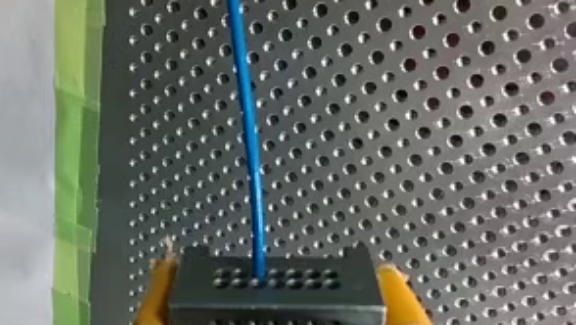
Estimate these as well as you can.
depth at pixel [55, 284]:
574 mm
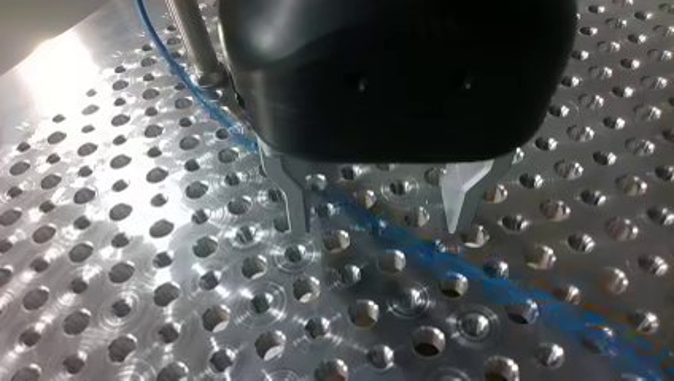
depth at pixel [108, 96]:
230 mm
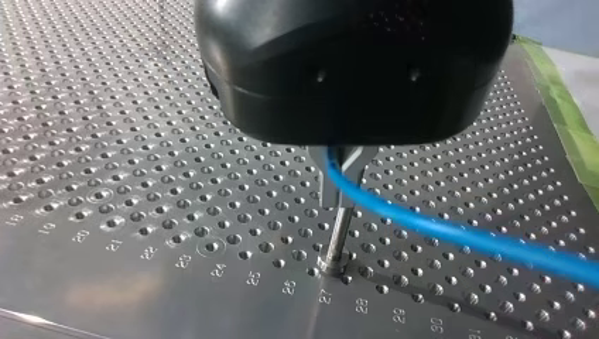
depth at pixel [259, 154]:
332 mm
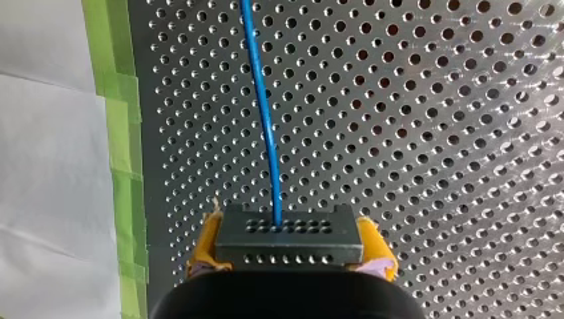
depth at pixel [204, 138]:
395 mm
